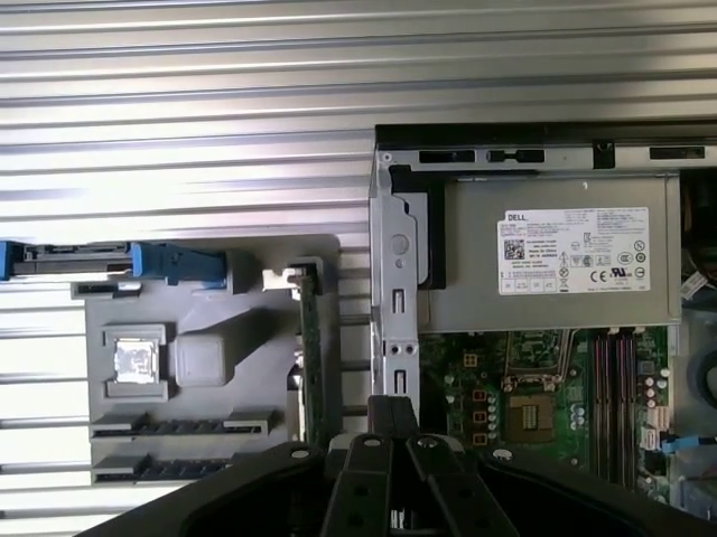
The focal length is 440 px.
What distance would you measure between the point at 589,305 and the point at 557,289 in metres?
0.019

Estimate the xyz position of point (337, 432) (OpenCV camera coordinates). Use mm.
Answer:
(-18, 136, 378)

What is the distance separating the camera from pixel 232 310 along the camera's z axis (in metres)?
0.372

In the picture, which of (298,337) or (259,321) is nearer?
(298,337)

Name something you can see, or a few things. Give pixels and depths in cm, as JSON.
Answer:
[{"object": "narrow green strip", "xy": [309, 358], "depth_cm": 31.1}]

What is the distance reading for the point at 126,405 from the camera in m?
0.371

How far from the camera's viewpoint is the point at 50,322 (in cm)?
38.1

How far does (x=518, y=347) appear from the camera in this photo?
365mm

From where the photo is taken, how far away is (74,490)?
38.3cm

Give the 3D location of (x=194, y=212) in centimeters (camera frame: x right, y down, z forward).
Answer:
(-14.2, -5.3, 37.9)

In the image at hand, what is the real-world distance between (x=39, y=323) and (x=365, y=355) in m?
0.285

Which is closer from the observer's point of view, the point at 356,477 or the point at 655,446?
the point at 356,477

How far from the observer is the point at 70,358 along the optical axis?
38.1cm

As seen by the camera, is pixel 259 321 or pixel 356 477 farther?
pixel 259 321

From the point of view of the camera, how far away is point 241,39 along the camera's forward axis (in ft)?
1.238

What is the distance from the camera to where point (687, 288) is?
1.120 ft

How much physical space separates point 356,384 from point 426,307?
179mm

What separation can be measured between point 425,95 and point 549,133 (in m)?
0.189
